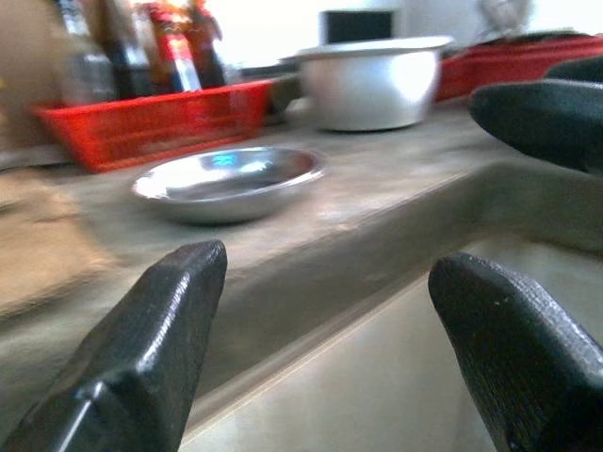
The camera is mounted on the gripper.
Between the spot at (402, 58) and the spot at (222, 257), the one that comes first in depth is the spot at (222, 257).
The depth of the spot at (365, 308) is 32.2 cm.
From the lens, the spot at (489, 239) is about 44.4 cm away.
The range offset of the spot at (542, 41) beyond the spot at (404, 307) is 24.9 cm.
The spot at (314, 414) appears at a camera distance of 32.0 cm.
